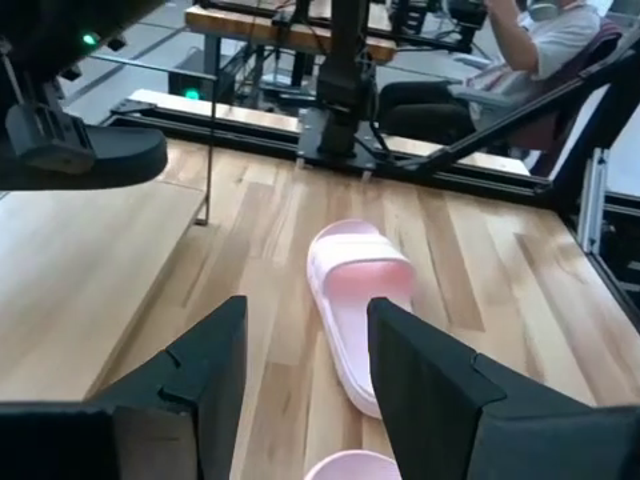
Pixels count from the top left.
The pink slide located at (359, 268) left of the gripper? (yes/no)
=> no
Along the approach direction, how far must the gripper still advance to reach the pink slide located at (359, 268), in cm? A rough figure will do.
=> 33 centimeters
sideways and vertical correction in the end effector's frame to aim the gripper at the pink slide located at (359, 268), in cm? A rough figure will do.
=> right by 8 centimeters, down by 13 centimeters
